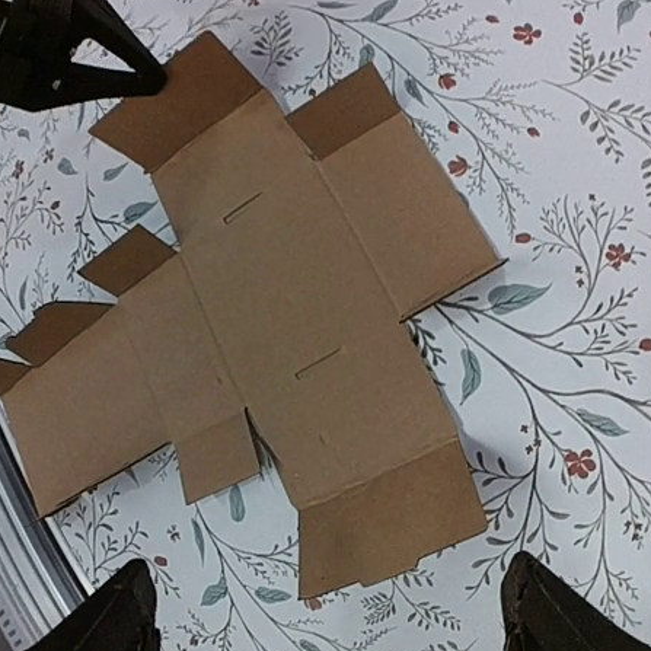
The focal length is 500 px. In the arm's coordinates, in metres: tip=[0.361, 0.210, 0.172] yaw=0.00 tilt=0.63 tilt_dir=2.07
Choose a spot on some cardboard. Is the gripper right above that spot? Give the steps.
Cardboard: pixel (322, 225)
Going straight down, the gripper lands at: (427, 470)
Gap right in the picture ≈ -0.054 m
Gap up in the picture ≈ 0.131 m
Picture right, in the arm's axes = (cos(yaw), sin(yaw)) = (cos(0.00), sin(0.00)) = (1.000, 0.000)
Picture up, in the arm's axes = (-sin(yaw), cos(yaw)) = (0.000, 1.000)
Move = gap right × picture right + gap up × picture up = -0.054 × (1.000, 0.000) + 0.131 × (0.000, 1.000) = (-0.054, 0.131) m
New position = tip + move = (0.361, 0.210) + (-0.054, 0.131) = (0.307, 0.341) m
Distance to move = √((-0.054)² + 0.131²) = 0.142 m
Lined up (within 0.02 m)? 0.142 ≥ 0.02, so no
